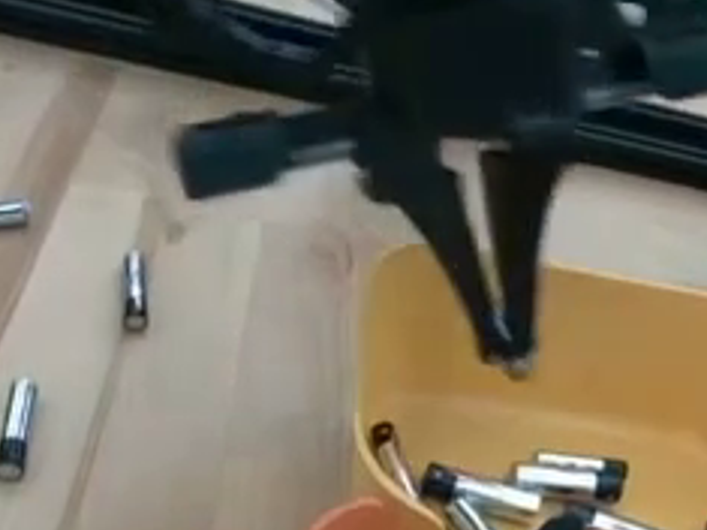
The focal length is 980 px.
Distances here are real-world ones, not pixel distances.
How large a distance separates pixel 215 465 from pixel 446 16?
8.04 inches

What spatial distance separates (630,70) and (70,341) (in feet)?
0.840

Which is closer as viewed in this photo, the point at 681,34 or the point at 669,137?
the point at 681,34

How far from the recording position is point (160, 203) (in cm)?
51.7

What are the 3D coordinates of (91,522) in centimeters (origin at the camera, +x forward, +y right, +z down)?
(36.1, -9.0, 9.2)

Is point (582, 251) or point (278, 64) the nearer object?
point (582, 251)

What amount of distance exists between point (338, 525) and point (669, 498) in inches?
7.57

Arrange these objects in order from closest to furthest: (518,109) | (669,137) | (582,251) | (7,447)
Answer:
(518,109), (7,447), (582,251), (669,137)

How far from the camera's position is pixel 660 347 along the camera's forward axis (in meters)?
0.420

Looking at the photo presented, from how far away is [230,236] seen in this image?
1.661 feet

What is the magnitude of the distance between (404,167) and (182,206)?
0.758ft

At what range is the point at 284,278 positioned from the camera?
48.8 cm

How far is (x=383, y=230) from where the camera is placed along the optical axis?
53.6 centimetres

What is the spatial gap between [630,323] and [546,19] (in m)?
0.188

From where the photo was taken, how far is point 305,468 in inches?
15.59

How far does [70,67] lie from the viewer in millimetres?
598

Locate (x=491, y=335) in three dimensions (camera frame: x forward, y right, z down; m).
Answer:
(0.341, 0.049, 0.025)

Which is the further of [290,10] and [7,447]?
[290,10]

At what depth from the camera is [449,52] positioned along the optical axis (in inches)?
10.89

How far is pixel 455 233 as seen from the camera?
323mm

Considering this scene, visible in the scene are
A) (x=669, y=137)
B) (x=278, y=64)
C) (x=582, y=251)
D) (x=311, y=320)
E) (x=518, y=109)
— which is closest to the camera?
(x=518, y=109)

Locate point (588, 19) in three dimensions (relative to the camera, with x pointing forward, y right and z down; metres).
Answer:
(0.280, 0.068, -0.070)

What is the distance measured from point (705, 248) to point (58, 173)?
1.202ft
